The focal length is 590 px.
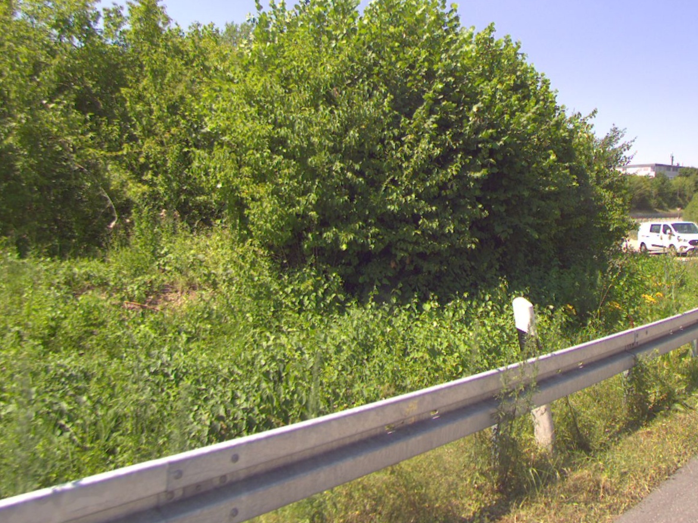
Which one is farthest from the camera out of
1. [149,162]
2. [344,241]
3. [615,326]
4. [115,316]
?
[149,162]

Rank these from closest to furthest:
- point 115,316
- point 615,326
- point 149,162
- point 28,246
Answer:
point 115,316, point 28,246, point 615,326, point 149,162

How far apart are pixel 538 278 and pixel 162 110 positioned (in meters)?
8.80

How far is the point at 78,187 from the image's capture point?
1025 centimetres

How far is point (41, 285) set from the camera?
6108 mm

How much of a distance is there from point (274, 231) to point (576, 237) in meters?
8.93

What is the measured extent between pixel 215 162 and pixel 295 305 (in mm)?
2414

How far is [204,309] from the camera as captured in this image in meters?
6.43

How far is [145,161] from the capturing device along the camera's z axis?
38.3ft

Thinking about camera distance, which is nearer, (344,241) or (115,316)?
(115,316)

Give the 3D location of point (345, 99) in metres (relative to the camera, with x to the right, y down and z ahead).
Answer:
(-0.04, -1.98, 7.39)

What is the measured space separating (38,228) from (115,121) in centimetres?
307

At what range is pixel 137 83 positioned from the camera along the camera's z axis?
37.9 feet

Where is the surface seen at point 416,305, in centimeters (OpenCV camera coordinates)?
(87, 54, 756)

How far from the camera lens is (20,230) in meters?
8.62

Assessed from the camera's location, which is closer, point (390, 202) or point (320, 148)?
point (390, 202)

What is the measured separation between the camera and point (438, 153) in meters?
8.57

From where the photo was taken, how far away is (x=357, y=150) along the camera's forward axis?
312 inches

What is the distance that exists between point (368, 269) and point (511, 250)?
406 centimetres

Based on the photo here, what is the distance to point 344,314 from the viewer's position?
23.5ft

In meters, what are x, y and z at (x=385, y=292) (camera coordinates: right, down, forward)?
(0.48, 0.38, 7.71)

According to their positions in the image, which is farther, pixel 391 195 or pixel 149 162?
pixel 149 162

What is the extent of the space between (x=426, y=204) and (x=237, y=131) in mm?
2639
